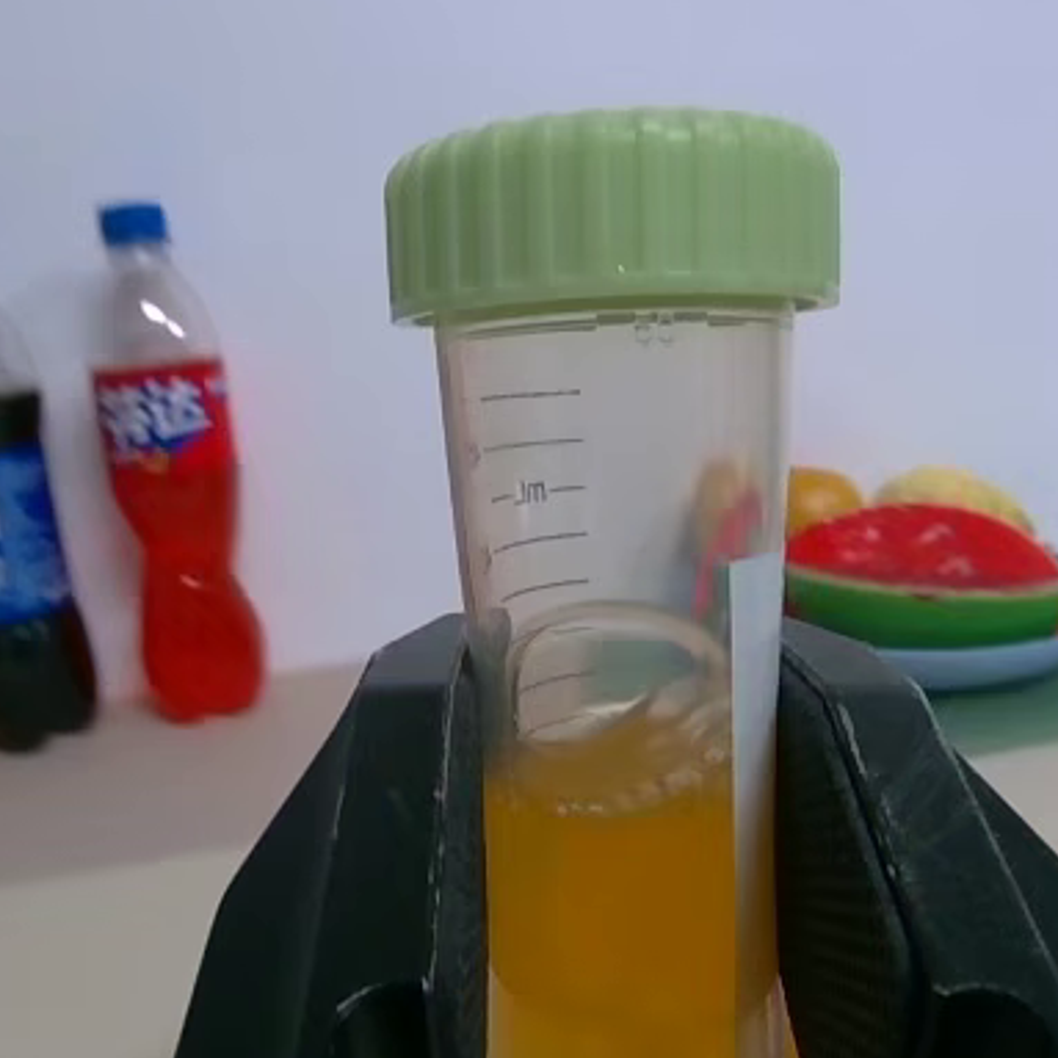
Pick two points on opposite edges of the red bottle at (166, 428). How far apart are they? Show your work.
True span ≈ 24.3 cm
Edge pixels: (129, 206), (214, 712)
Span in pixels = √((214 − 129)² + (712 − 206)²) = 513 px
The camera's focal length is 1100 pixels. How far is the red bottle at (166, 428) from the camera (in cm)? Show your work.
Depth = focal length × true span / span in pixels = 1100 × 24.3 / 513 = 52.1 cm
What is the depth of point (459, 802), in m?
0.076
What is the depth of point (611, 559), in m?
0.079
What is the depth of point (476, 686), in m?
0.088
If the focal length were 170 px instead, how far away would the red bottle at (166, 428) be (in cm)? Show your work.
Depth = focal length × true span / span in pixels = 170 × 24.3 / 513 = 8.1 cm
